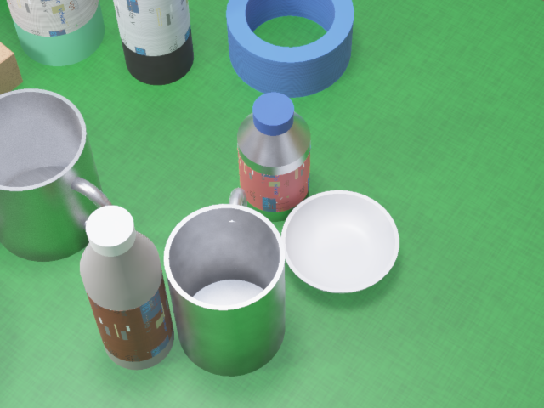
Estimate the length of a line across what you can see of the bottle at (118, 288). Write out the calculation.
True span ≈ 5.1 cm
Edge pixels: (87, 295), (163, 279)
Apparent span = √((163 − 87)² + (295 − 279)²) = 78 px
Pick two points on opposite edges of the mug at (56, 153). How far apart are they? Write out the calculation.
True span ≈ 13.2 cm
Edge pixels: (56, 93), (56, 259)
Apparent span = 259 − 93 = 166 px
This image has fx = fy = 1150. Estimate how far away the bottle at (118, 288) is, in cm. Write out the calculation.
Depth = focal length × true span ÷ apparent span = 1150 × 5.1 ÷ 78 = 75.2 cm
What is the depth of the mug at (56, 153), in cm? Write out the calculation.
Depth = focal length × true span ÷ apparent span = 1150 × 13.2 ÷ 166 = 91.4 cm
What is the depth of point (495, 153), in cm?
94.7
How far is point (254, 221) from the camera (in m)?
0.80
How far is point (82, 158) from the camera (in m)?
0.83
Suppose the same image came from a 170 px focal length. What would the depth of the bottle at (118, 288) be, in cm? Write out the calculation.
Depth = focal length × true span ÷ apparent span = 170 × 5.1 ÷ 78 = 11.1 cm
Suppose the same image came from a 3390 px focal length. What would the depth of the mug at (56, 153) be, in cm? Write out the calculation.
Depth = focal length × true span ÷ apparent span = 3390 × 13.2 ÷ 166 = 269.6 cm
